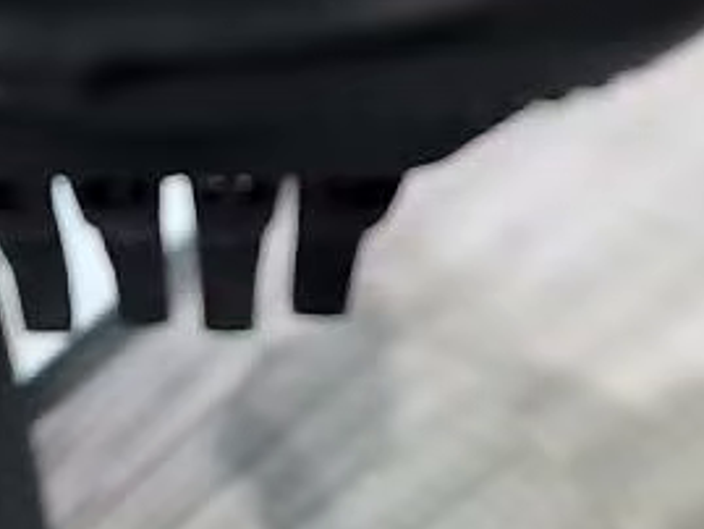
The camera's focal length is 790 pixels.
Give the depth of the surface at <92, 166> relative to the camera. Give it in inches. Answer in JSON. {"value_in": 2.8}
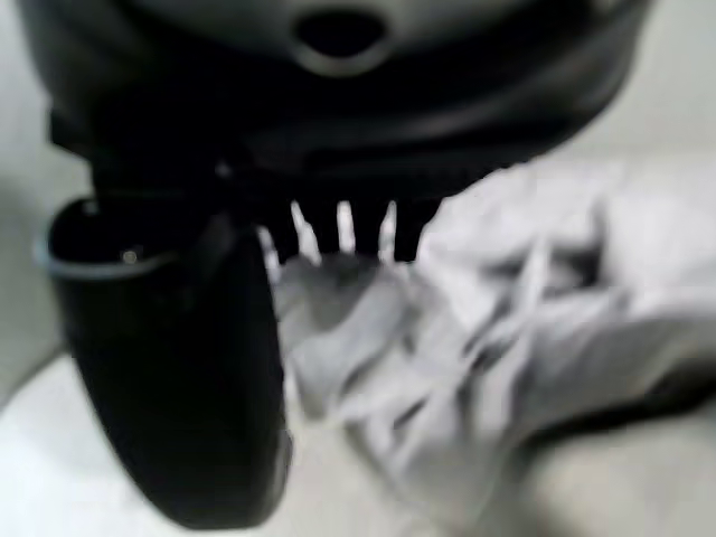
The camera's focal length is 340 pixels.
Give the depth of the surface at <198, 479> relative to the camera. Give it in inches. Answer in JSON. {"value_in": 2.9}
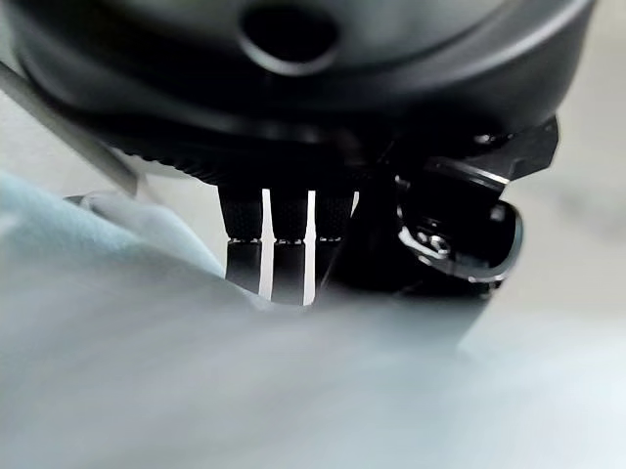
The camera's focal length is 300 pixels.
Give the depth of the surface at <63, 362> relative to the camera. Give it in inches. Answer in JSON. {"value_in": 3.4}
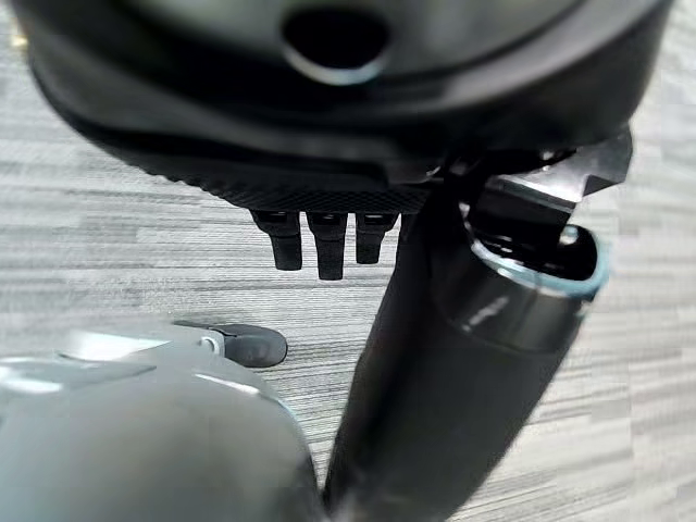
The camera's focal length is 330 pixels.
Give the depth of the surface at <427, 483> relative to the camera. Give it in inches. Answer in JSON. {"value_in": 3.6}
